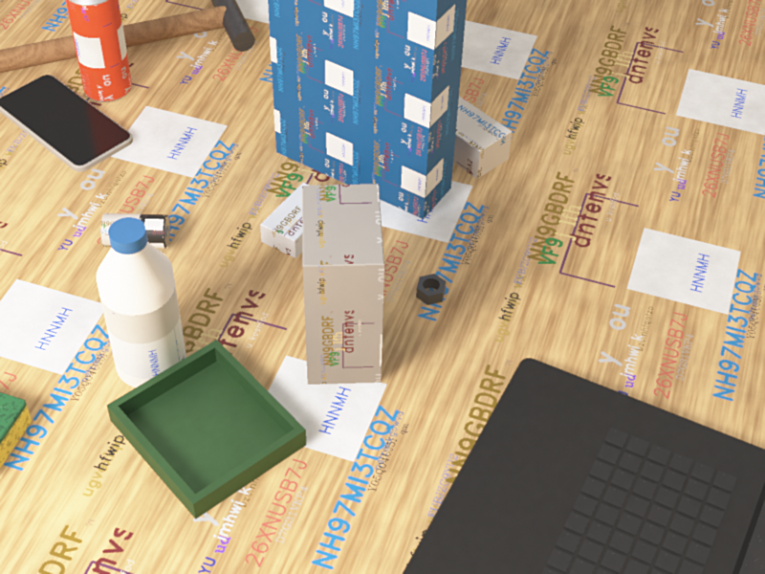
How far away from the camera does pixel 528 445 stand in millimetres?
1046

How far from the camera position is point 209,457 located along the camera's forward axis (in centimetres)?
104.2

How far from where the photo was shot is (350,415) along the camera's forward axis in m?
1.08

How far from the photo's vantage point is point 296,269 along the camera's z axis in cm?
119.5

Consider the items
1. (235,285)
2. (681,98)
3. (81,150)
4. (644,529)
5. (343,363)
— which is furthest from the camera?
(681,98)

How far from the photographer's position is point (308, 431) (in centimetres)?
106.6

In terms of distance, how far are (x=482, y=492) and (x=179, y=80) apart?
2.065ft

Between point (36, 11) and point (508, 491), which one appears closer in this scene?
point (508, 491)

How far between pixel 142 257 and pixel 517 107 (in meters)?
0.53

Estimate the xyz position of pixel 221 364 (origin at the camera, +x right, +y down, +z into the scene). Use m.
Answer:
(-0.144, 0.069, 1.106)

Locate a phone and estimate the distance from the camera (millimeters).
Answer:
(64, 122), 1322 millimeters

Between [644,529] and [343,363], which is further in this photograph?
[343,363]

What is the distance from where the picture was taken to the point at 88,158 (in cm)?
128.5

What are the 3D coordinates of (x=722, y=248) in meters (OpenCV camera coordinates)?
(0.338, -0.038, 1.227)

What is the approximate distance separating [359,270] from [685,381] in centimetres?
33.0

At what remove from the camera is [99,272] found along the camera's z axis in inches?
40.17

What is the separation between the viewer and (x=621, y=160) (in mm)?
1313

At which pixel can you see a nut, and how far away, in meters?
(430,295), 1.158 meters

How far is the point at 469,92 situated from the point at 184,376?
0.50 meters
